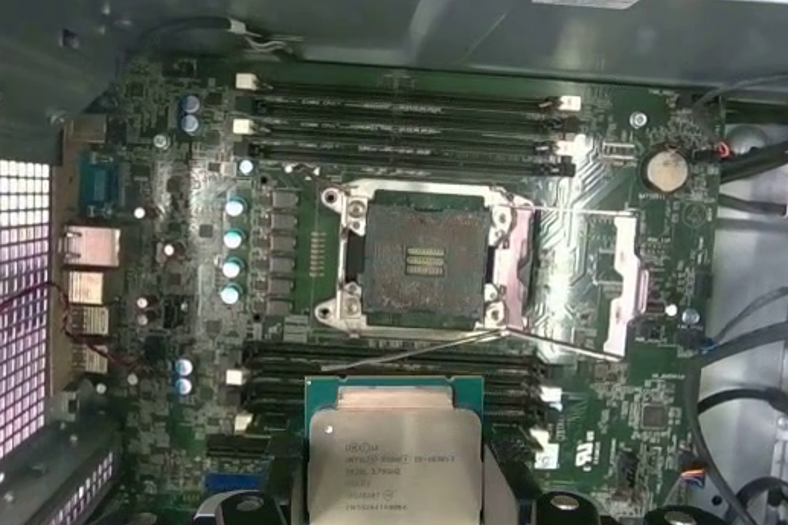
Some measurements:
(1) Before I pick it up, is the open socket wider than 3.9 centimetres? (yes/no)
Solution: yes
(2) distance from the cpu at pixel column 395, row 484 to the open socket at pixel column 421, row 255?
Solution: 16 centimetres
(3) how far away is the open socket from the camera in this shot
Solution: 29 centimetres
(4) depth of the cpu
Solution: 14 centimetres
